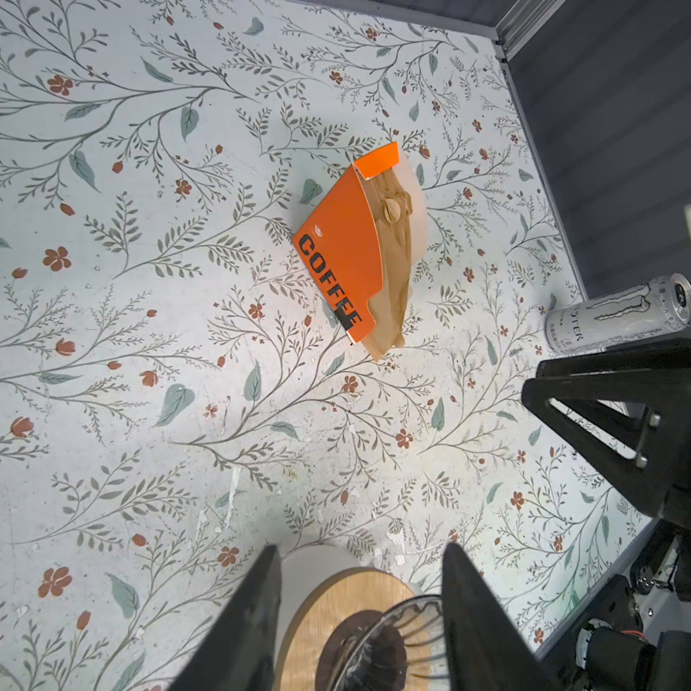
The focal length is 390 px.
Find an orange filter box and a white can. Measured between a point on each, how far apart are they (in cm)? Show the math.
Orange filter box: at (361, 267), depth ≈ 31.4 cm
White can: at (649, 310), depth ≈ 40.7 cm
Gap across the image ≈ 30.4 cm
Depth gap = 40.7 − 31.4 = 9.3 cm
Total distance = √(gap across the image² + depth gap²) = √(30.4² + 9.3²) = 31.8 cm
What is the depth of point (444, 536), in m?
0.384
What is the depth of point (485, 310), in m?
0.473
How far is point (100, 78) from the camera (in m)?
0.314
